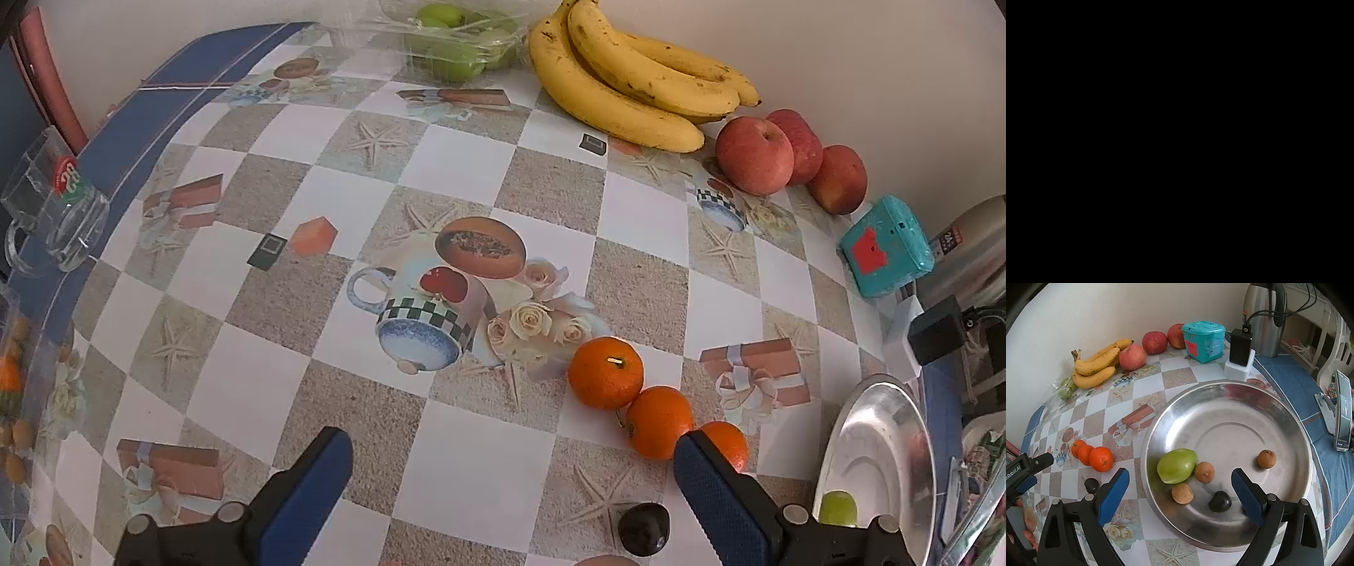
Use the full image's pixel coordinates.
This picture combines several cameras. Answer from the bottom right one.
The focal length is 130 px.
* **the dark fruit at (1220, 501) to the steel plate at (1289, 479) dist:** 10.8cm
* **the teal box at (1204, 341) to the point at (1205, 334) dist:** 1.7cm
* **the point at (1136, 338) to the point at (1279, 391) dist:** 43.8cm
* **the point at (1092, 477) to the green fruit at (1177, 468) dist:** 16.0cm
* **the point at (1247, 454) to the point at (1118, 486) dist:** 16.3cm
